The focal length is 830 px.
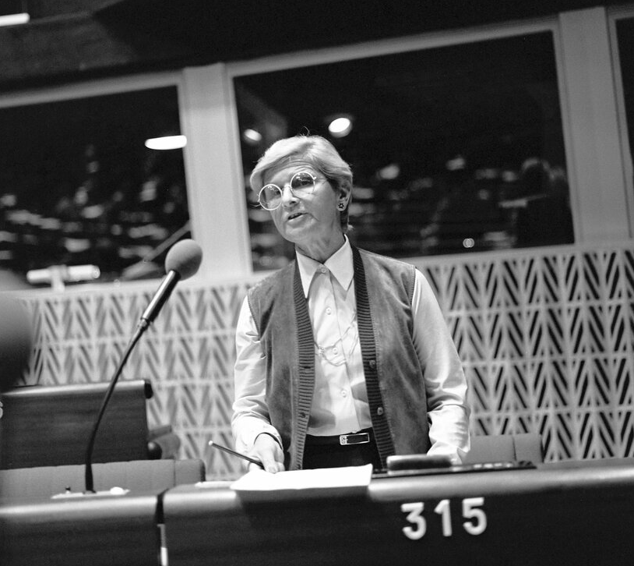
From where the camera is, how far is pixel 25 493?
2.70m

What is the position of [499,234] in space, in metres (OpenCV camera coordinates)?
(0.98, -0.26, 4.50)

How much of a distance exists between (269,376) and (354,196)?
8.64 ft

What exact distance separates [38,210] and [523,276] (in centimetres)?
290

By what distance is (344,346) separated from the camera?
7.05 feet

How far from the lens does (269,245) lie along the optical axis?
479cm

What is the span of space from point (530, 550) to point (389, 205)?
349 cm

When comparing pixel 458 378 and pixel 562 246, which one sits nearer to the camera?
pixel 458 378

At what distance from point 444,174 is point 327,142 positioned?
2344mm

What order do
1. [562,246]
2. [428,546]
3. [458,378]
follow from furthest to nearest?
[562,246] > [458,378] > [428,546]

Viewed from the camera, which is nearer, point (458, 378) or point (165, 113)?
point (458, 378)

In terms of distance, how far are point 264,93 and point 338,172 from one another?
2.64 meters

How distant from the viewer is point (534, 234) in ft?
14.7

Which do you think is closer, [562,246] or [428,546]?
[428,546]

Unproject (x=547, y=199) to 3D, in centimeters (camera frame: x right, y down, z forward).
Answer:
(124, -45, 450)

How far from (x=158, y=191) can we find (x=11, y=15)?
54.1 inches

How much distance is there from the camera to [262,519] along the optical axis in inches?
51.4

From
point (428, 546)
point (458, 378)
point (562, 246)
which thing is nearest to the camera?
point (428, 546)

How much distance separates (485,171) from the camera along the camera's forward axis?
4.56m

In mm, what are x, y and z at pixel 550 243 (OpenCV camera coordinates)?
(1242, -210, 4463)

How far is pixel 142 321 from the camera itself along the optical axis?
227cm

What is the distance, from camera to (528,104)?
4.55 meters

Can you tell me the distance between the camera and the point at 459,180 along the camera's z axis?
4.58m
